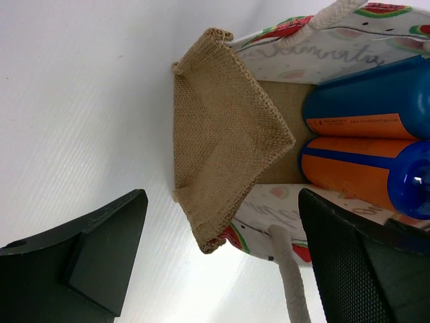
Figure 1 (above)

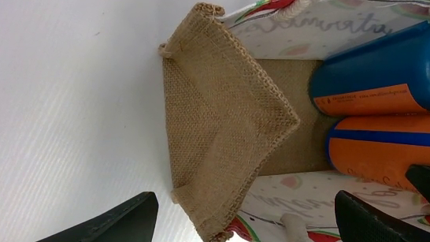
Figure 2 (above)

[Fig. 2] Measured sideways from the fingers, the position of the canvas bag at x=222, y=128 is 15 mm to the left.
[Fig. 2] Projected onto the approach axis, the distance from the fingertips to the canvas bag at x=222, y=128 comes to 78 mm.
